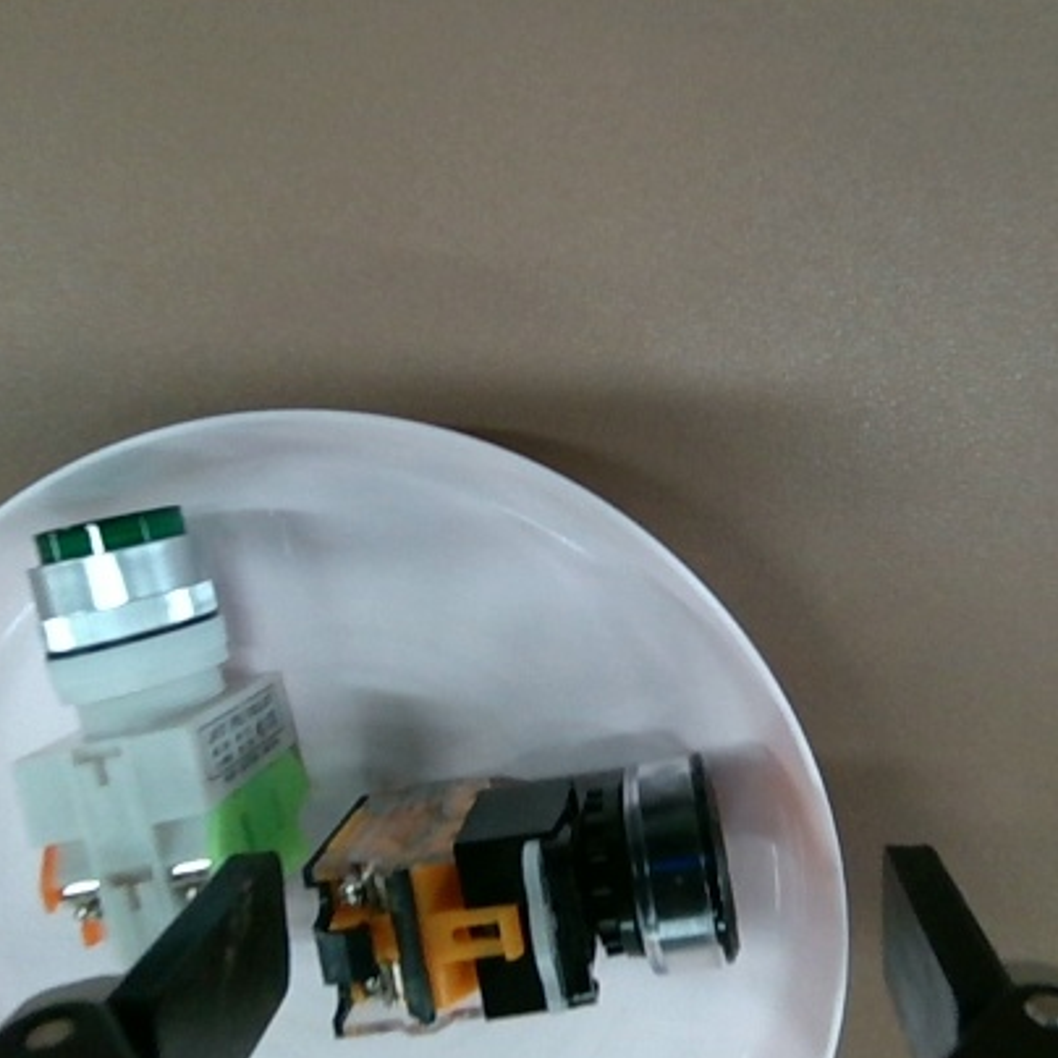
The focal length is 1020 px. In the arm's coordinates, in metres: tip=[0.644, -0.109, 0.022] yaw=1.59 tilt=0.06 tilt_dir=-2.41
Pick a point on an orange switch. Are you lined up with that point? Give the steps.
Orange switch: at (519, 896)
Where the gripper would land: (583, 867)
Gap right in the picture ~ -0.010 m
Gap up in the picture ~ -0.004 m
Picture right, in the arm's axes = (cos(yaw), sin(yaw)) = (cos(1.59), sin(1.59)) = (-0.019, 1.000)
Picture up, in the arm's axes = (-sin(yaw), cos(yaw)) = (-1.000, -0.019)
Move = gap right * picture right + gap up * picture up = -0.010 * (-0.019, 1.000) + (-0.004) * (-1.000, -0.019) = (0.004, -0.010) m
New position = tip + move = (0.644, -0.109) + (0.004, -0.010) = (0.648, -0.119) m
Distance to move = sqrt(0.004**2 + (-0.010)**2) = 0.011 m
Lined up (within 0.02 m)? 0.011 < 0.02, so yes
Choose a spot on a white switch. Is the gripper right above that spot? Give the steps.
White switch: at (145, 700)
Where the gripper would land: (583, 867)
Gap right in the picture ~ -0.072 m
Gap up in the picture ~ 0.027 m
Picture right, in the arm's axes = (cos(yaw), sin(yaw)) = (cos(1.59), sin(1.59)) = (-0.019, 1.000)
Picture up, in the arm's axes = (-sin(yaw), cos(yaw)) = (-1.000, -0.019)
Move = gap right * picture right + gap up * picture up = -0.072 * (-0.019, 1.000) + 0.027 * (-1.000, -0.019) = (-0.026, -0.073) m
New position = tip + move = (0.644, -0.109) + (-0.026, -0.073) = (0.618, -0.182) m
Distance to move = sqrt((-0.026)**2 + (-0.073)**2) = 0.077 m
Lined up (within 0.02 m)? 0.077 >= 0.02, so no
